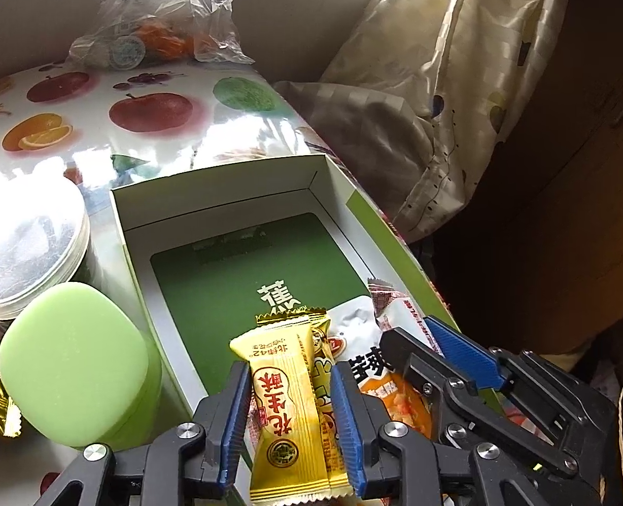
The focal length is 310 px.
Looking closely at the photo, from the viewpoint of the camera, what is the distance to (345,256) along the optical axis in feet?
0.700

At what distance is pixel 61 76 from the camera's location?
0.249 metres

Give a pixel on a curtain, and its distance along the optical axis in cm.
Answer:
(458, 78), 43.5 cm

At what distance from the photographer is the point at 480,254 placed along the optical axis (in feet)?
2.662

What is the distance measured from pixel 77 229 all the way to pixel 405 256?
174 mm

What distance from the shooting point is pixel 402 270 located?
191 mm

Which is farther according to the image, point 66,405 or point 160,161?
point 160,161

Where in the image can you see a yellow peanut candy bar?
(285,408)

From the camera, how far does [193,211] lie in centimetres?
18.6

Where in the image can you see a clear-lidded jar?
(19,246)

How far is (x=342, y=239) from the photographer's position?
0.221 metres

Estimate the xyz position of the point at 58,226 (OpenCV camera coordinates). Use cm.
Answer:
(-9.6, -1.4, 9.1)

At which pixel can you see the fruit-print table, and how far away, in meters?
(77, 104), 0.225 meters

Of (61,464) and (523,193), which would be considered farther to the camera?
(523,193)

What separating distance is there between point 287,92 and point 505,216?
0.628 m

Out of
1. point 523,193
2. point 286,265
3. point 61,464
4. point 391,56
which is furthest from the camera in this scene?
point 523,193

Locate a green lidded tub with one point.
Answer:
(75, 357)

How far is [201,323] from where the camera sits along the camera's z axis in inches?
5.88

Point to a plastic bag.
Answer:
(169,17)

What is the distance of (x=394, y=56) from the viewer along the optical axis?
1.742 feet

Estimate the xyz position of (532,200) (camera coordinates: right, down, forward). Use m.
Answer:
(0.572, -0.154, 0.652)

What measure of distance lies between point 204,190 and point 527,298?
853 mm

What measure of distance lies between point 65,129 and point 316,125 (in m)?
0.412
